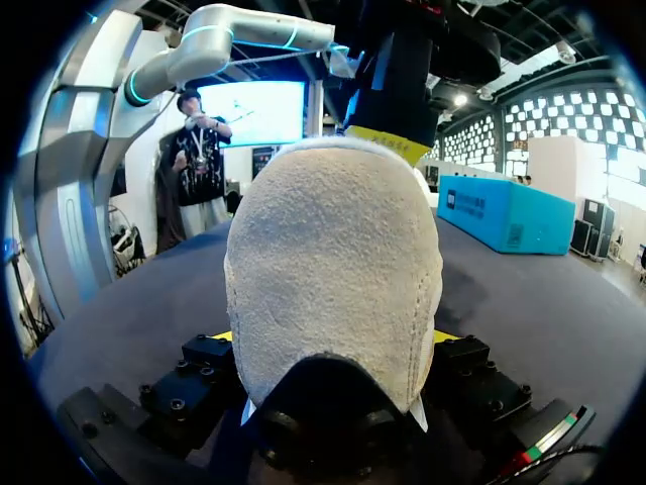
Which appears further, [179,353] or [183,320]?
[183,320]

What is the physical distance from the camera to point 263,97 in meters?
1.491

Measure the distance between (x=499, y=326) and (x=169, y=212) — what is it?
9.954 feet

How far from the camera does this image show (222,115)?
4.709 feet

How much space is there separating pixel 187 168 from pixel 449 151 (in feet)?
25.416

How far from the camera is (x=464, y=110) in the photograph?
5065 millimetres

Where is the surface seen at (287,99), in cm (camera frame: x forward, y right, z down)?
(156.8, -46.0, -136.8)

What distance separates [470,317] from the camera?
0.165m

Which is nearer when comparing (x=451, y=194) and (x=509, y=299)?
(x=509, y=299)

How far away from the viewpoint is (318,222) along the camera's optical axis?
5.3cm

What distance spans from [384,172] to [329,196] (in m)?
0.016

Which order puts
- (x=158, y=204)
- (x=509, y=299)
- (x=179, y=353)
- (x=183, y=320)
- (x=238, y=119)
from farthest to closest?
(x=158, y=204) > (x=238, y=119) > (x=509, y=299) > (x=183, y=320) > (x=179, y=353)

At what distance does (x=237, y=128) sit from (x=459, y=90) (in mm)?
6308

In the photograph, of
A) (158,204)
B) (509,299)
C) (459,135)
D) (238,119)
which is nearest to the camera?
(509,299)

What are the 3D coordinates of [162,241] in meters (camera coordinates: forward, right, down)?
(2.150, -2.365, -0.086)

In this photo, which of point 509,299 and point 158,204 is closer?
point 509,299

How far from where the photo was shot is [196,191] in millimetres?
1207

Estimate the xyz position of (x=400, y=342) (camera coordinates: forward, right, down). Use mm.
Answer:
(54, 18, 26)

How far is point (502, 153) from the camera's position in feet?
15.151

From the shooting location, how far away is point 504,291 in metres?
0.202

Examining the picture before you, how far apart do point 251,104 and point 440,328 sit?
208.8cm

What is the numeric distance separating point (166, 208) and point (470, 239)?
9.975 ft

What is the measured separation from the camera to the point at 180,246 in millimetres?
339
